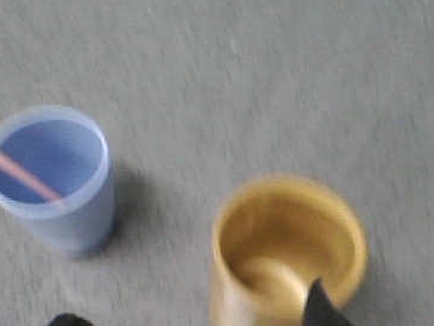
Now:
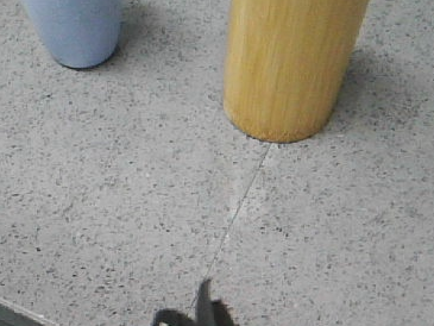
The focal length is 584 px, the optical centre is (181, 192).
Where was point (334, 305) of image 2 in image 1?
out of view
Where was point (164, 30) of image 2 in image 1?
[159, 207]
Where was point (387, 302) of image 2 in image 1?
out of view
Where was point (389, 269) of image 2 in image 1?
out of view
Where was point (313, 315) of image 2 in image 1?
out of view
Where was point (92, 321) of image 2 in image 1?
out of view
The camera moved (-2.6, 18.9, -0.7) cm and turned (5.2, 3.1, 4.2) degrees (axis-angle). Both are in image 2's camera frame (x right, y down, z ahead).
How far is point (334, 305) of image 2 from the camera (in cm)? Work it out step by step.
Match in image 1: out of view, so can't triangulate
Depth: about 34.2 cm
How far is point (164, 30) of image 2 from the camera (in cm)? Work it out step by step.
Match in image 1: (159, 207)
Lens distortion: small
Corrected for the turn = (159, 207) rotated by (-5.2, -3.1, -4.2) degrees = (130, 263)
Disparity in y = 263 - 30 = 233 px
Pixels from centre = 263 - 192 = 71 px
Depth = (focal length * move down - pixels from centre * move ahead) / disparity = (584 * 18.9 - 71 * (-0.7)) / 233 = (11037.6 - (-49.7)) / 233 = 11087.3 / 233 = 47.6 cm
